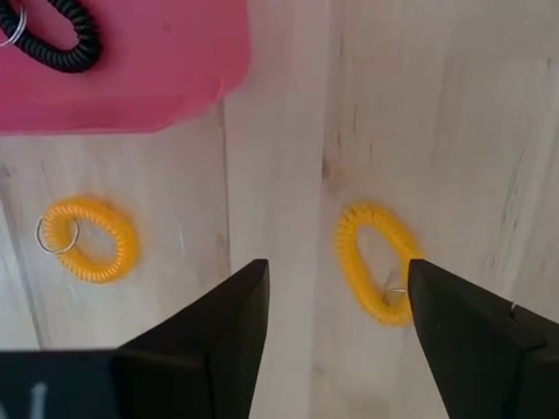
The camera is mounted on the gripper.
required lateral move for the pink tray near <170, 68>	left
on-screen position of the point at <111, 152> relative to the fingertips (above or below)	above
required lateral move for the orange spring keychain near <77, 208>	left
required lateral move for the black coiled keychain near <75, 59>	left
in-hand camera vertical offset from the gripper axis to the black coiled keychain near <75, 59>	6.3 centimetres up
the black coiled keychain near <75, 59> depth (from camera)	16.9 centimetres
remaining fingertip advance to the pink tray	8.8 centimetres
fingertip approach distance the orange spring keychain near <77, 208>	9.2 centimetres
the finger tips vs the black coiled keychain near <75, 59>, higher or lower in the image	lower
